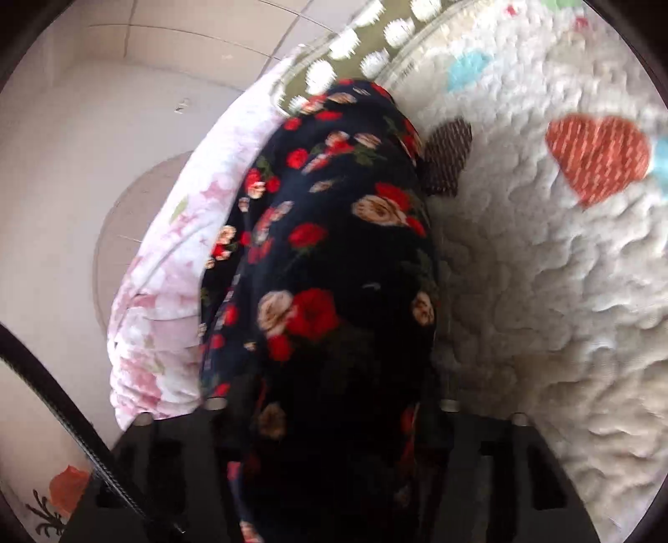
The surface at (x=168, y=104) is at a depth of forty-eight inches.
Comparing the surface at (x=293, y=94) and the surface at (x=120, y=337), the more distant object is the surface at (x=120, y=337).
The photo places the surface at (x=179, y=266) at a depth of sixteen inches.
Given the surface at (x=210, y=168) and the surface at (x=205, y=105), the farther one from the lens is the surface at (x=205, y=105).
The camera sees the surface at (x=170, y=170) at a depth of forty-seven inches.
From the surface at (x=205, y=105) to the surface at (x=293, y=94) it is seventy-two inches.
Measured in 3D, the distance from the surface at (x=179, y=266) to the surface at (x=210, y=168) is eight inches.
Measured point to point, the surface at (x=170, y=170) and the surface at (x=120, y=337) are forty-seven inches apart.
